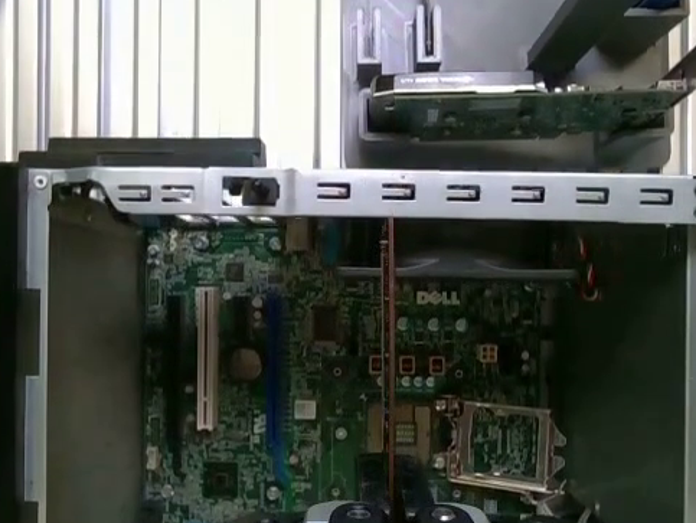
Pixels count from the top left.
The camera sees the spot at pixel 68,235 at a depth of 27 centimeters.
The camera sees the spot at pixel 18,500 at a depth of 20 centimeters.
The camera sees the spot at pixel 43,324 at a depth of 20 centimeters.
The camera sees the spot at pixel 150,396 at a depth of 35 centimeters.
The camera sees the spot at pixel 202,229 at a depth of 36 centimeters.
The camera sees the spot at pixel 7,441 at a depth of 20 centimeters.
